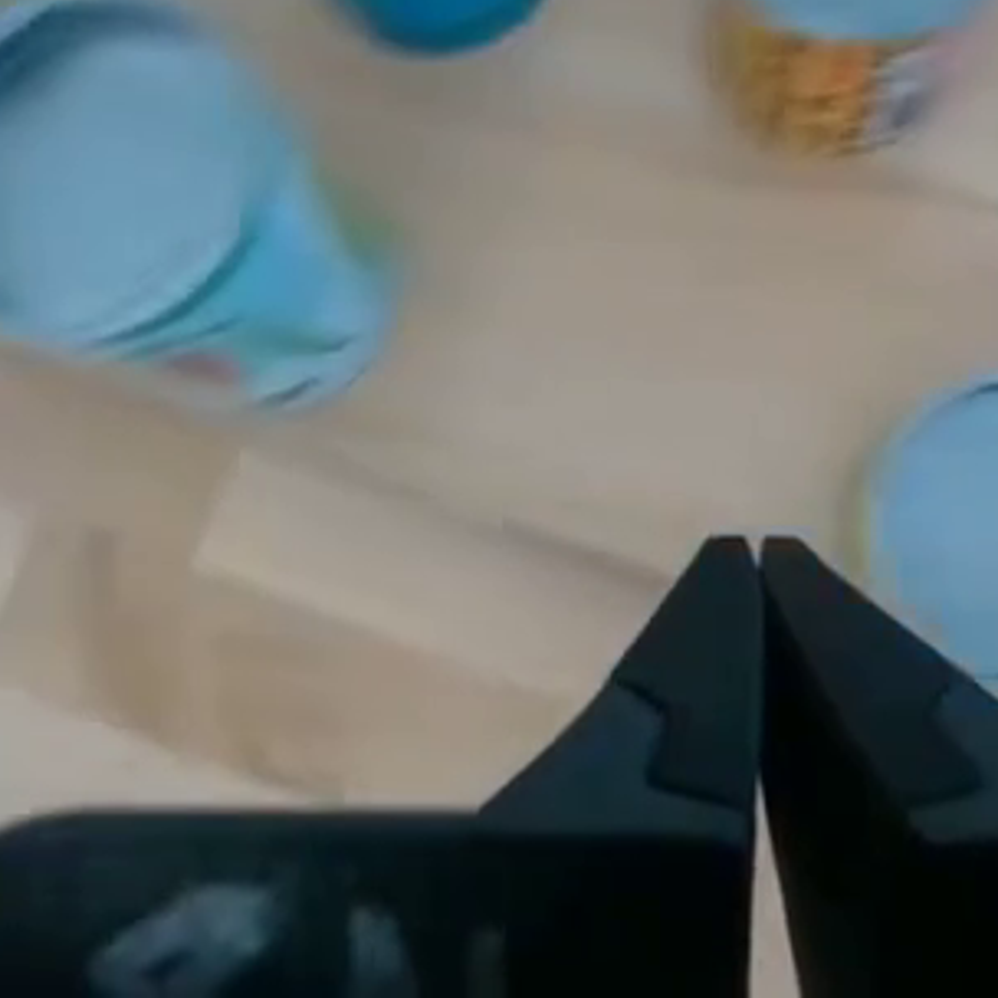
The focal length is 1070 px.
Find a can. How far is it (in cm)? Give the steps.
Location: (129, 238)
Endpoints: (18, 339), (272, 101)
Apparent size = sqrt((272 - 18)^2 + (339 - 101)^2) = 348 px
Real size ≈ 5.9 cm
Distance = focal length * real size / apparent size = 1070 * 5.9 / 348 = 18.1 cm
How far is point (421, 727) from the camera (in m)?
0.285
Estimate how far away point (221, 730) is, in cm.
28.9
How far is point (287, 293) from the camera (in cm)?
20.4
